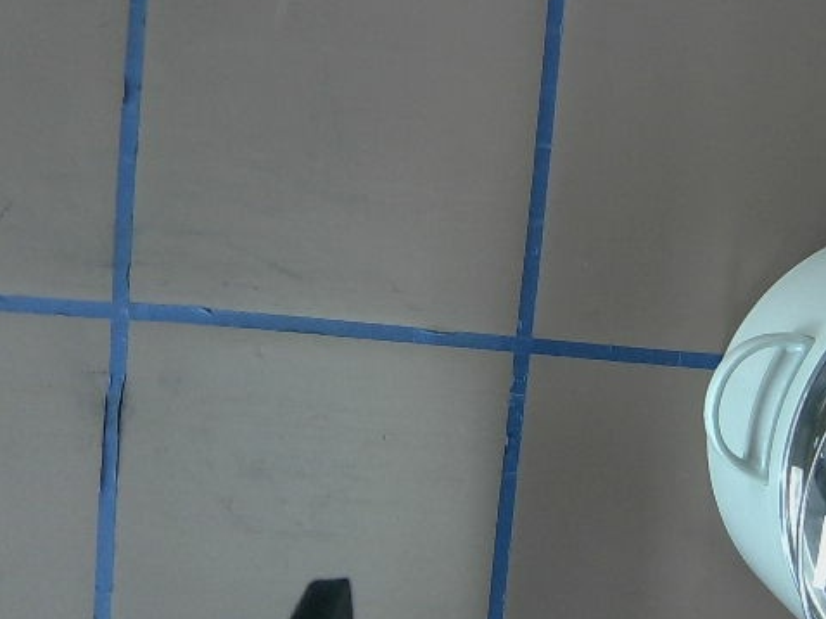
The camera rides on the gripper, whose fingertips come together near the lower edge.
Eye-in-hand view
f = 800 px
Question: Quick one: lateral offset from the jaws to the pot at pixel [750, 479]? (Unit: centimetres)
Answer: Right 10 cm.

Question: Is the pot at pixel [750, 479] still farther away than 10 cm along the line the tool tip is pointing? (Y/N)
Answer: Y.

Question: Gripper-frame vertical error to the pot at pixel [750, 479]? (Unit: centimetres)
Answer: Down 5 cm.

